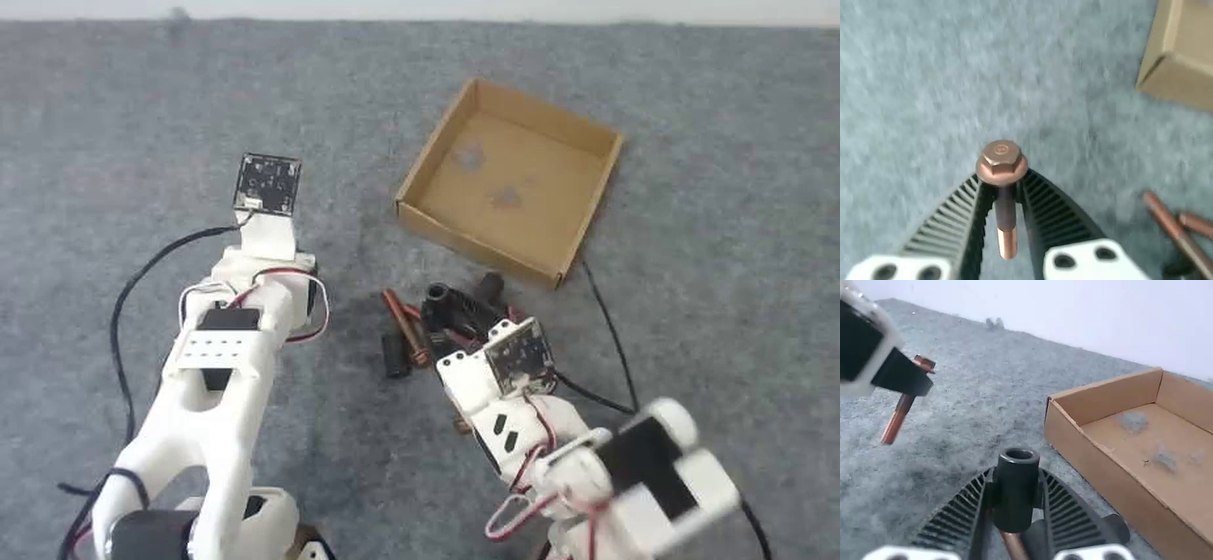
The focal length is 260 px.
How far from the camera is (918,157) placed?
17.1cm

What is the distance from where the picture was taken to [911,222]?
16.2 centimetres

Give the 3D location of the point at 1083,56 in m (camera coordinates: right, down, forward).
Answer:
(0.039, -0.058, 0.179)

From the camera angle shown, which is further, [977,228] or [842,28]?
[842,28]

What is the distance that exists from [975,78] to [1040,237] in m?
0.127

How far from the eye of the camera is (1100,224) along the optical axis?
0.156 meters

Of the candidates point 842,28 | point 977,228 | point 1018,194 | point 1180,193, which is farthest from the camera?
point 842,28

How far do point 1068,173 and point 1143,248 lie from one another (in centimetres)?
5.9

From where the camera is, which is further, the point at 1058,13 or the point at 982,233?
the point at 1058,13

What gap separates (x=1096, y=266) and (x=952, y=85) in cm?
14.8

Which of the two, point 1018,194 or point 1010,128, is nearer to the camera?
point 1018,194

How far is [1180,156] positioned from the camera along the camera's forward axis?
0.529 ft

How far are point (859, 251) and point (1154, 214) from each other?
17.6 cm

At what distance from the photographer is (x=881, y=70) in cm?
18.5

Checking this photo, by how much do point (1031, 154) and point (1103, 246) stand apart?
95 mm

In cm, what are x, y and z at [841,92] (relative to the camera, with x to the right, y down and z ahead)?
(-12.8, -3.3, 18.3)

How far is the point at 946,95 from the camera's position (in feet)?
0.586

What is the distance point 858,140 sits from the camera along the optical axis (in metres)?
0.175

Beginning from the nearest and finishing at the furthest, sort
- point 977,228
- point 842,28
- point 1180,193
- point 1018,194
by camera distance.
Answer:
point 977,228
point 1018,194
point 1180,193
point 842,28

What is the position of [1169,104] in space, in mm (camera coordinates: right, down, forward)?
(92, -24, 168)

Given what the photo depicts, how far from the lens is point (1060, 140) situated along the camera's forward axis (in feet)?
0.550

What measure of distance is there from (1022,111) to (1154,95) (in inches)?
3.35

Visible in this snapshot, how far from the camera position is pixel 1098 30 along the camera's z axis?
0.182 metres
